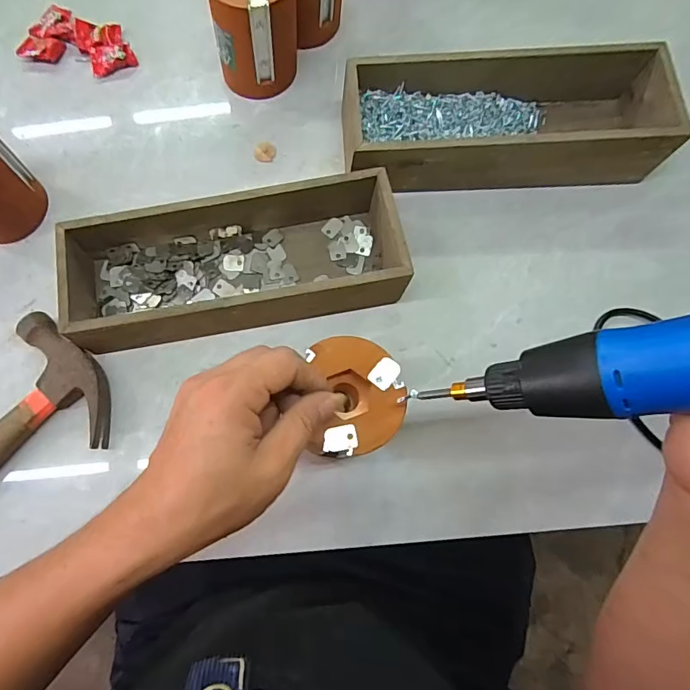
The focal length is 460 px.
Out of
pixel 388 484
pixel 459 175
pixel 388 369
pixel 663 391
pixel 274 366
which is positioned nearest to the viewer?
pixel 663 391

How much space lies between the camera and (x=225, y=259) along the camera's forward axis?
0.42 meters

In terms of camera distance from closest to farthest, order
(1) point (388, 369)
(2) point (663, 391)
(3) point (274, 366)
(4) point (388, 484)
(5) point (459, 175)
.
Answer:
(2) point (663, 391)
(3) point (274, 366)
(1) point (388, 369)
(4) point (388, 484)
(5) point (459, 175)

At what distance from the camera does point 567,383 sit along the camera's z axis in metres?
0.21

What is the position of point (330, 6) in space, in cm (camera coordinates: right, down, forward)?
(-1.8, -34.8, 48.0)

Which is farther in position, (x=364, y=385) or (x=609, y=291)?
(x=609, y=291)

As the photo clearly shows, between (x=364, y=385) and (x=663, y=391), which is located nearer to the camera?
(x=663, y=391)

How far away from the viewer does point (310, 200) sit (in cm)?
40.3

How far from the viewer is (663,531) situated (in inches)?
8.80

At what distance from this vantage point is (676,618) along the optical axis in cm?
22.3

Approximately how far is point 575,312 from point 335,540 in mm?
288

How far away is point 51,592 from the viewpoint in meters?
0.21

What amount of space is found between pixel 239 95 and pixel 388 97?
0.16 metres

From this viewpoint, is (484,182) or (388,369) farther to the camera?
(484,182)

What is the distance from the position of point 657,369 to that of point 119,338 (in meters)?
0.34

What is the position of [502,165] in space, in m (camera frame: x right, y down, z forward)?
(0.137, -0.160, 0.437)

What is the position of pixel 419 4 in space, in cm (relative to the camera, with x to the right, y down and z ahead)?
(7.8, -38.1, 53.6)

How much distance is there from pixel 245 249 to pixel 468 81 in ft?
0.88

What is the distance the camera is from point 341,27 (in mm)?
523

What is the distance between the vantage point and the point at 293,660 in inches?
9.94

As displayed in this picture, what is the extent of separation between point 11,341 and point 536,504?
18.79 inches

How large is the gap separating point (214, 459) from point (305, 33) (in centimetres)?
45.7

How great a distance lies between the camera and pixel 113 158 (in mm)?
447
